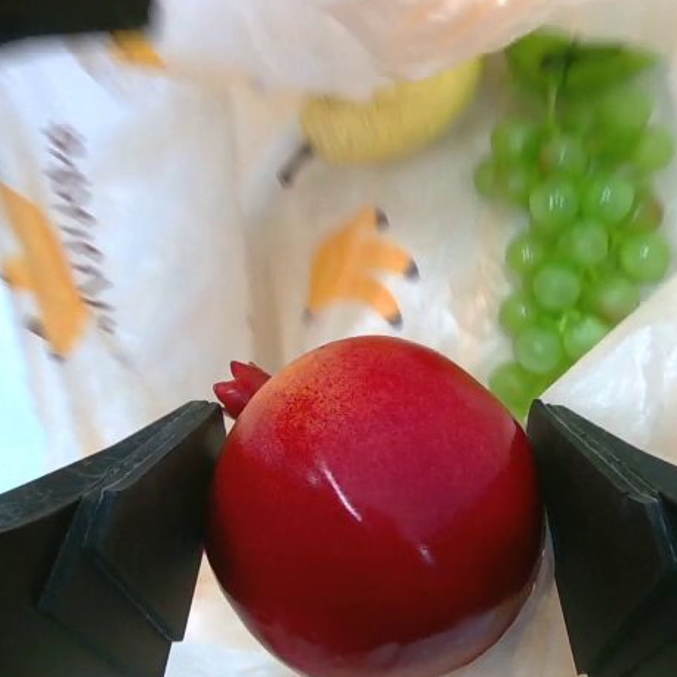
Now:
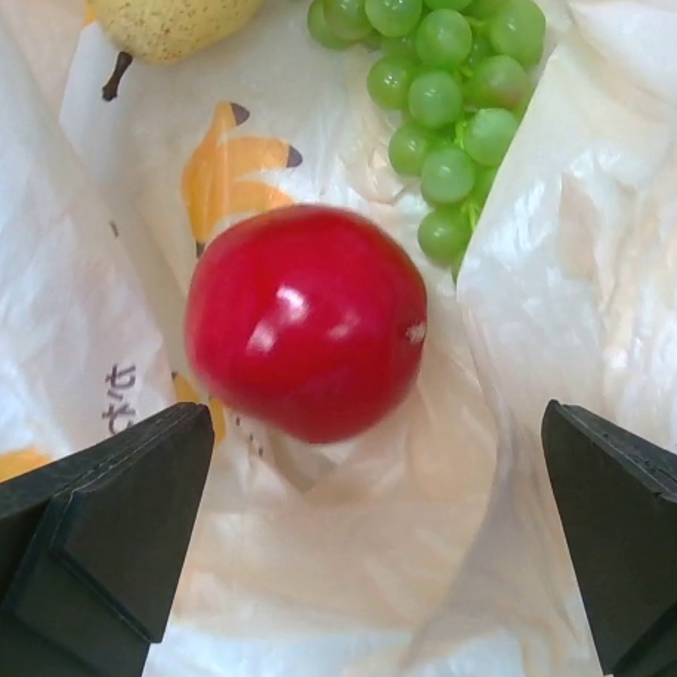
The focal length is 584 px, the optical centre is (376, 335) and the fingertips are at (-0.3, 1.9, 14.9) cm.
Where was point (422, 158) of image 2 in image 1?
[523, 326]
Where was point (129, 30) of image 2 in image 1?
[320, 134]
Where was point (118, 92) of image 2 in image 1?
[293, 182]
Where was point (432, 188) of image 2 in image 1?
[521, 355]
